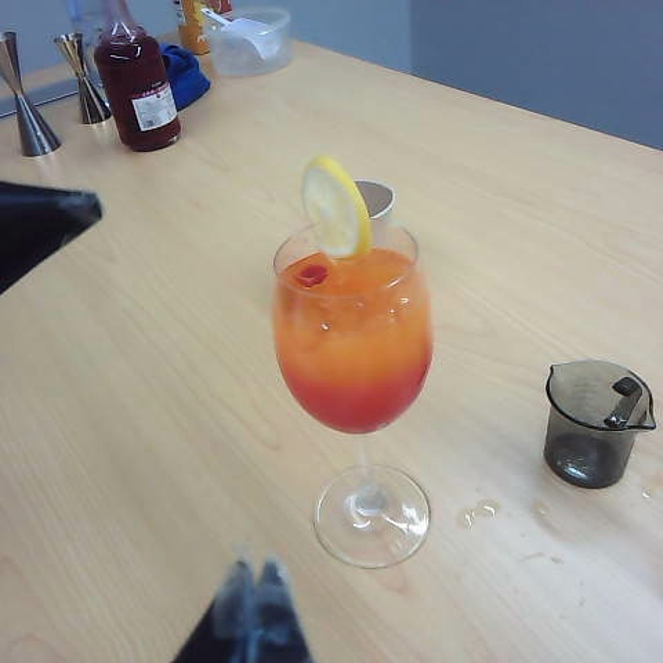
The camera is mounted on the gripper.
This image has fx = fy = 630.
tcp to the lemon slice near (334, 207) along the approach axis, how far
A rough figure will do.
roughly 215 mm
Does the lemon slice near (334, 207) sit on the left-hand side of the gripper in this picture?
no
